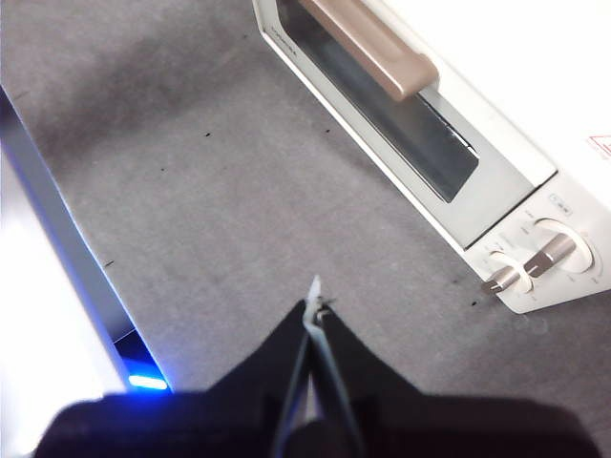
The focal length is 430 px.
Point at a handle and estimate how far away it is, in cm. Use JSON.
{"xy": [402, 71], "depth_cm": 22.4}
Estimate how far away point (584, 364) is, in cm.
36.4
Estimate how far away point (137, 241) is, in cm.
40.6
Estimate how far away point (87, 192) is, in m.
0.42
